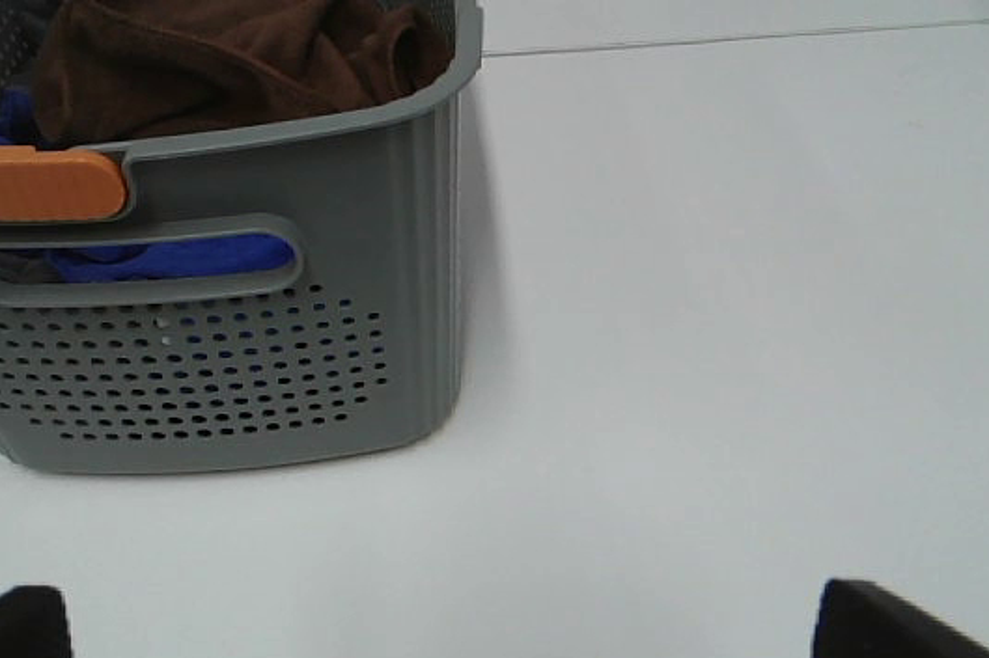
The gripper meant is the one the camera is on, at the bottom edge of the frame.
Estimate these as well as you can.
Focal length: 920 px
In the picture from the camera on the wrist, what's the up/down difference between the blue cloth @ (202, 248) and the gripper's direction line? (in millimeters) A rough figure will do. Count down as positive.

-8

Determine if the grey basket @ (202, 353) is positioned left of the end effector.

Yep

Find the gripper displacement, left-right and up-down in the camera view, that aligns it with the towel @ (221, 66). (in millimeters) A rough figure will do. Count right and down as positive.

(-98, -68)

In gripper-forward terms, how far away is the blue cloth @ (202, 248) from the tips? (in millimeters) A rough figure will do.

231

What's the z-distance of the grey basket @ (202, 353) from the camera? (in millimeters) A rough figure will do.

370

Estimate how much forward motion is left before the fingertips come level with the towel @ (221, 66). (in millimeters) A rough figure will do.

361

